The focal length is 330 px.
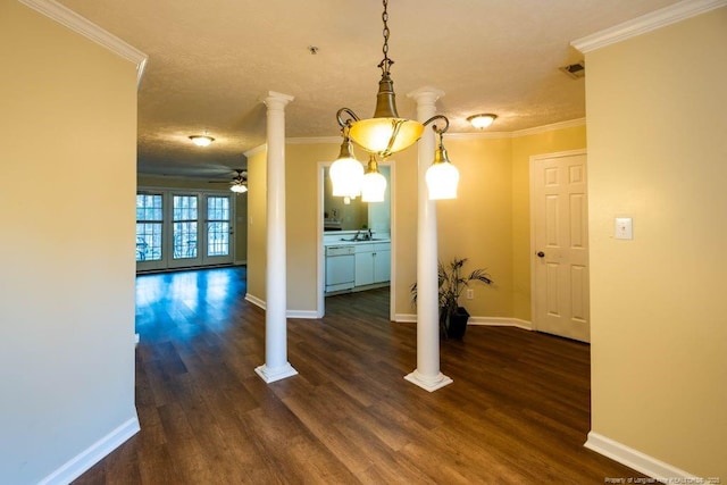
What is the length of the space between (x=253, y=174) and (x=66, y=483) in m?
4.32

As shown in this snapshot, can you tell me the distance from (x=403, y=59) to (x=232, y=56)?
3.68 feet

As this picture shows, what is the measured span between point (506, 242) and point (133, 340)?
3882 millimetres

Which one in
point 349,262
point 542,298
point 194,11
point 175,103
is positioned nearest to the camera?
point 194,11

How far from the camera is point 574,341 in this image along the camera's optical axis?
3.62m

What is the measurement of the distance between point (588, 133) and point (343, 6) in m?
1.54

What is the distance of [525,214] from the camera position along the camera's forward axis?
13.1 ft

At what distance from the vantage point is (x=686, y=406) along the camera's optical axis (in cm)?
162

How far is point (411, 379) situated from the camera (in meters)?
2.72

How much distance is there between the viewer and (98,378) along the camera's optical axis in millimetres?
1875

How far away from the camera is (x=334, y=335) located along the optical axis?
3852mm

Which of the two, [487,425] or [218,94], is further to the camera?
[218,94]

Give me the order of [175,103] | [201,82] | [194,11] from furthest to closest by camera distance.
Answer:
[175,103], [201,82], [194,11]

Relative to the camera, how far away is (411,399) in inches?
96.0

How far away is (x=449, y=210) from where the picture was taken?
4.19 meters

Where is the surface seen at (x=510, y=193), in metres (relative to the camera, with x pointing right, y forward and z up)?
(1.83, 4.10, 0.61)

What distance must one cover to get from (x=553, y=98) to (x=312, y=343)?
10.9 ft

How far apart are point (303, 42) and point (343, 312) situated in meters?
3.60

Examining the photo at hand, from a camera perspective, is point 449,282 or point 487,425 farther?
point 449,282

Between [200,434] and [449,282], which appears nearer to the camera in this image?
[200,434]

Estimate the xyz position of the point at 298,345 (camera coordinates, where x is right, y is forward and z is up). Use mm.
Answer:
(-698, 3521, -1105)

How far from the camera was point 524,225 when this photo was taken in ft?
13.2

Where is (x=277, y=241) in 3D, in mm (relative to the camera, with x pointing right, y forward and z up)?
(-730, 2805, 10)
